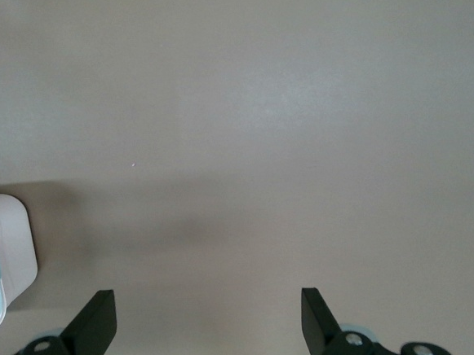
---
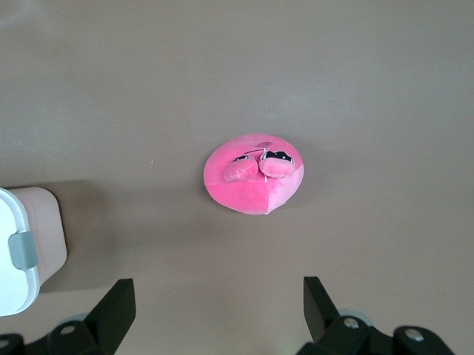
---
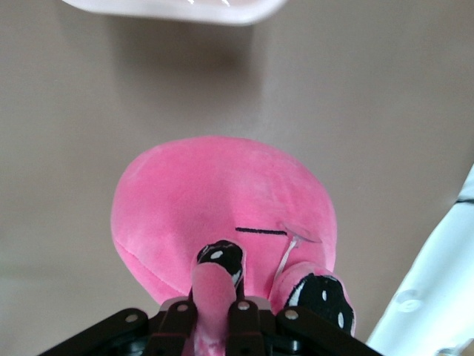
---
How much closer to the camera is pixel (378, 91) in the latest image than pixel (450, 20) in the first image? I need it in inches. 4.4 inches.
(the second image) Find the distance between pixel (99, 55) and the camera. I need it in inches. 23.4 inches.
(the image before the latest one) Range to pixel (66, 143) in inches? 24.5 inches.
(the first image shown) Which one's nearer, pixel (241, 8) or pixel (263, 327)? Pixel (241, 8).
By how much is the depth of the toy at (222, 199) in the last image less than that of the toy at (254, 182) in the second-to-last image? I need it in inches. 10.3 inches.
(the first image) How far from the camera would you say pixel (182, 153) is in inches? 23.6 inches.
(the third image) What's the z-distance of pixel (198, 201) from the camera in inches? 8.2 inches.
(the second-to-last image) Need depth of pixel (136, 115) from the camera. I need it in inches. 24.1 inches.
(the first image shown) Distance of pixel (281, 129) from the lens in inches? 23.4 inches.
